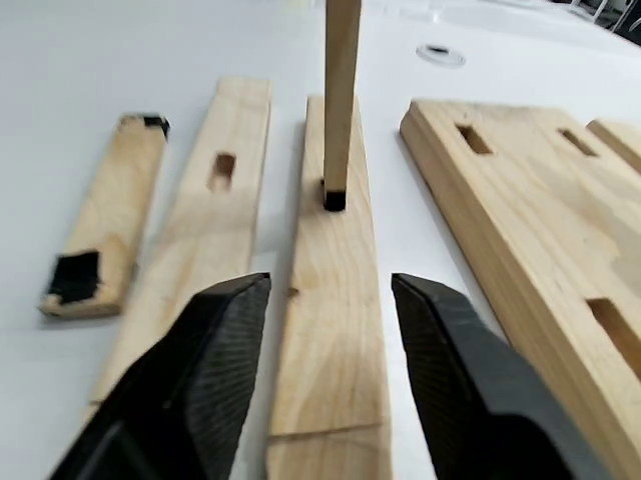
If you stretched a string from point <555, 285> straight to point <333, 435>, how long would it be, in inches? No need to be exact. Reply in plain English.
distance from point <555, 285> to point <333, 435> is roughly 4 inches
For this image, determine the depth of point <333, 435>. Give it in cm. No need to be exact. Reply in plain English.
The z-distance from the camera to point <333, 435> is 9 centimeters.
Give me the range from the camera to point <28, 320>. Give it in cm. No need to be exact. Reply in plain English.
Relative to the camera, point <28, 320> sits at a depth of 11 centimeters.
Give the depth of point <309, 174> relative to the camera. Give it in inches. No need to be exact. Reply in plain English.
Measured from the camera, point <309, 174> is 7 inches away.
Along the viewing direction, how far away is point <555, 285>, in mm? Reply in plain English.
The distance between the lens and point <555, 285> is 128 millimeters.
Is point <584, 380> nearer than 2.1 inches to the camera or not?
no
